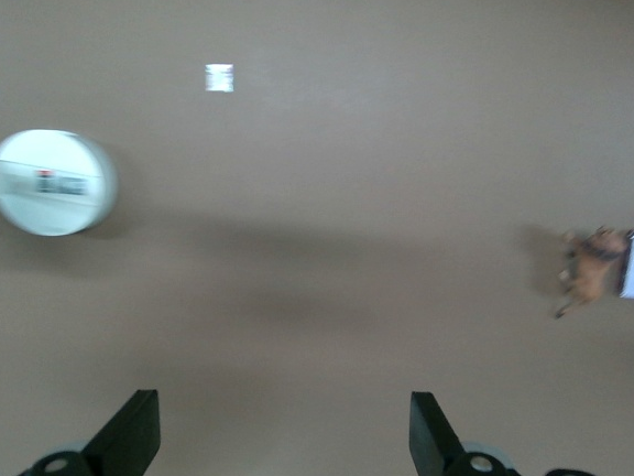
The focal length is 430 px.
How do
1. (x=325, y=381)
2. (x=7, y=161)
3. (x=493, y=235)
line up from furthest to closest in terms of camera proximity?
(x=325, y=381) → (x=493, y=235) → (x=7, y=161)

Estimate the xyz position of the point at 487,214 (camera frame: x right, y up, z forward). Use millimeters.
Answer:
(208, 29, 524)

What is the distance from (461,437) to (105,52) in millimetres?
662

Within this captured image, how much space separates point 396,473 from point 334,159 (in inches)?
17.50

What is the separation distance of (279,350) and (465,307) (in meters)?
0.246

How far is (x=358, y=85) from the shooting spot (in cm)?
48.6

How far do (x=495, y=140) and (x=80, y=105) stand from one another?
1.584 ft

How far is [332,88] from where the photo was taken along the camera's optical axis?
1.595 feet

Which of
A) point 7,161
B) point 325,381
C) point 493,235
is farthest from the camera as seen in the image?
point 325,381

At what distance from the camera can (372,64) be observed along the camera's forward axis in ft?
1.581

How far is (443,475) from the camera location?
0.359ft

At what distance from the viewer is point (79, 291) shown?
527mm

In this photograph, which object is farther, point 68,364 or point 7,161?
point 68,364

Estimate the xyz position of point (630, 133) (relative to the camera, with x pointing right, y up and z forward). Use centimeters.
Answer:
(37.3, 12.4, 50.8)

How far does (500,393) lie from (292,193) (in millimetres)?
390

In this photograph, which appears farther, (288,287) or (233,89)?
(288,287)

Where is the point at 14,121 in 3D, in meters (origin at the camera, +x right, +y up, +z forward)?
(-0.346, 0.133, 0.482)

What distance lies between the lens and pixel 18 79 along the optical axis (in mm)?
472

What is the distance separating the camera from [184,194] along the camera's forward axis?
0.506 meters

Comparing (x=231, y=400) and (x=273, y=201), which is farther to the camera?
(x=231, y=400)

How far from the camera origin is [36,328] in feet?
1.757

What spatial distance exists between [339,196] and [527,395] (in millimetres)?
376

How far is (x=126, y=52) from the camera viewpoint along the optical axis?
0.470 metres
